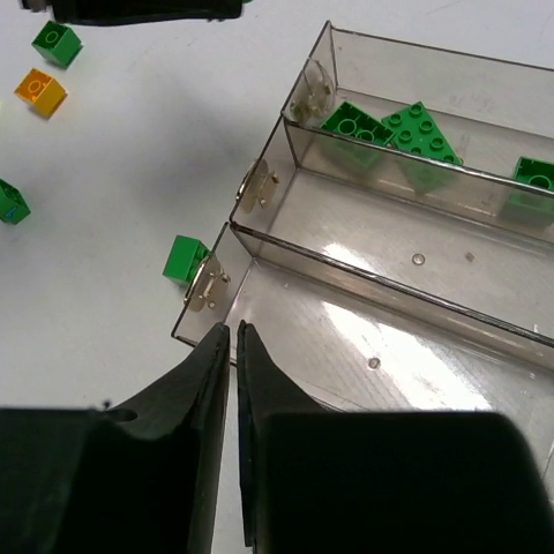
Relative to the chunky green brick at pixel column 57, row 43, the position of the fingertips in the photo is lower.
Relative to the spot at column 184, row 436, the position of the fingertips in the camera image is higher.
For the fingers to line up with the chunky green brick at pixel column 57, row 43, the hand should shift 19 centimeters left.
